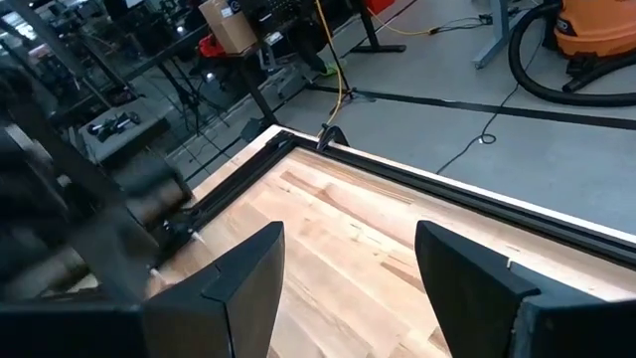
Which is at a greater distance from the camera, the spot at (484, 163) or the spot at (54, 33)?
The spot at (484, 163).
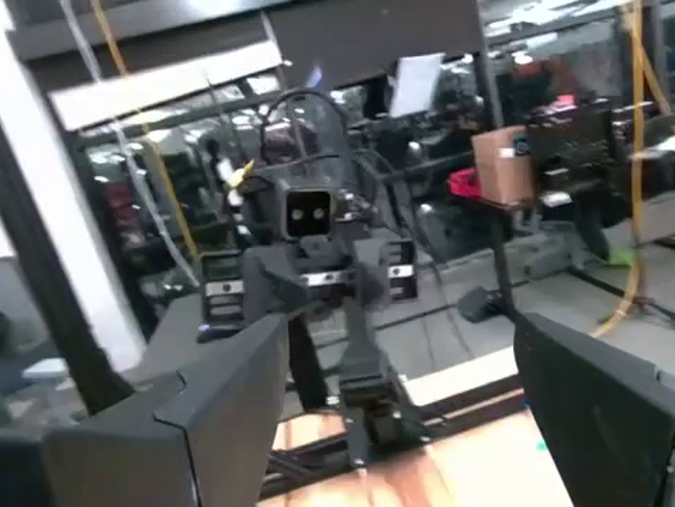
Which is at a greater distance from the camera, the spot at (602, 334) or the spot at (485, 280)?
The spot at (485, 280).
